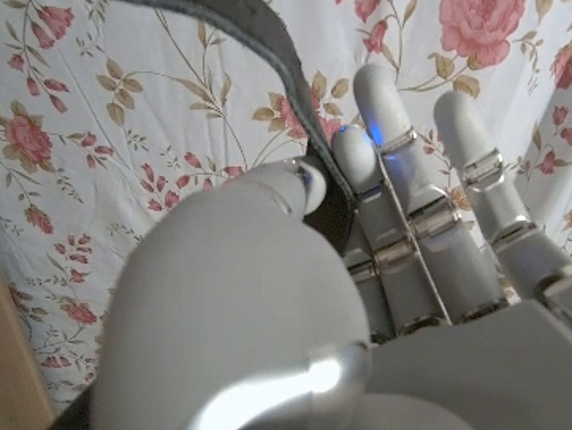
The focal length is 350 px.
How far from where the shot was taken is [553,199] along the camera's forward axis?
39.9 cm

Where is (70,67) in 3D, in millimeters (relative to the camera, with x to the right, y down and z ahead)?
(-243, -155, 465)

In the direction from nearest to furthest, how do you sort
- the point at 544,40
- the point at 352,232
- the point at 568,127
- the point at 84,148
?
1. the point at 352,232
2. the point at 544,40
3. the point at 568,127
4. the point at 84,148

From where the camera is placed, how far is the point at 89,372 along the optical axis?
77.8 centimetres

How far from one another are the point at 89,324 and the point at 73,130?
0.356 metres

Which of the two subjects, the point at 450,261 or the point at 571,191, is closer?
the point at 450,261

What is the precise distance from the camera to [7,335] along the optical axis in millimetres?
659

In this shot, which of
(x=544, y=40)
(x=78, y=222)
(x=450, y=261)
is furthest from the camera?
(x=78, y=222)

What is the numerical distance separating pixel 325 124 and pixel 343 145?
317 millimetres

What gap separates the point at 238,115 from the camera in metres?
0.450

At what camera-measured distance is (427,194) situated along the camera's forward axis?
0.112 m

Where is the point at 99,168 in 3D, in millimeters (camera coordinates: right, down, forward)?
(-246, -55, 529)

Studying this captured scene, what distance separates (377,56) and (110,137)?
0.349 metres

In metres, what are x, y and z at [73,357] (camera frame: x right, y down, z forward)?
(-0.409, 0.262, 0.761)

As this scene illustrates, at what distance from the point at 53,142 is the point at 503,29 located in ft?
1.815

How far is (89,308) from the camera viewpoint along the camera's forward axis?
0.681 meters

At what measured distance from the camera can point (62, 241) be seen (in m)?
0.610

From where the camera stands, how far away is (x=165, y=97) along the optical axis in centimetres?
45.9

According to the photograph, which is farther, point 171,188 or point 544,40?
point 171,188

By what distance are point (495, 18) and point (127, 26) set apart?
0.385 meters

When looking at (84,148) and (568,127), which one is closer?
(568,127)

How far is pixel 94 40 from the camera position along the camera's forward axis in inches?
17.42

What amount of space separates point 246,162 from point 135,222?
203 mm
